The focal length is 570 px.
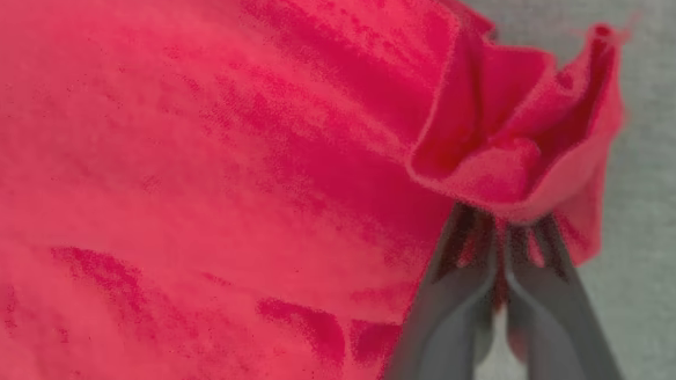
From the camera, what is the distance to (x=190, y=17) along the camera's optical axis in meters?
0.128

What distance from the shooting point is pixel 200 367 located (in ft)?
0.509

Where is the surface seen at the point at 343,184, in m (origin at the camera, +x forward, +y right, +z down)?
(0.125, 0.001, -0.001)

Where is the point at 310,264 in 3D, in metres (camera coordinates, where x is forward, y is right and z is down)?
(0.130, -0.005, 0.016)

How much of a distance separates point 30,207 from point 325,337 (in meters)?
0.076

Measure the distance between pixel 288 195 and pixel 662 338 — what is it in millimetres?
90

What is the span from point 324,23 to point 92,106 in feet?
0.191

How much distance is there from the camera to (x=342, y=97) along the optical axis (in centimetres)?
11.9

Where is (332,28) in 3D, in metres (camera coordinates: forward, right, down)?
(0.120, -0.001, -0.034)

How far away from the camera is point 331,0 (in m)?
0.118

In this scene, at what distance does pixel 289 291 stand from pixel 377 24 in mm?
62

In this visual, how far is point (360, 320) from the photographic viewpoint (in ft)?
0.438

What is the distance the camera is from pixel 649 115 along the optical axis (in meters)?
0.103

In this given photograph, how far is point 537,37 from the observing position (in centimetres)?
10.6

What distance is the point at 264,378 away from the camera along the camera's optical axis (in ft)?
0.492

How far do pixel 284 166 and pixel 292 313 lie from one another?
0.119 ft

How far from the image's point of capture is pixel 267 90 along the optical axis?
12.7 centimetres

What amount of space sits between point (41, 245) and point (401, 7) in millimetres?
106
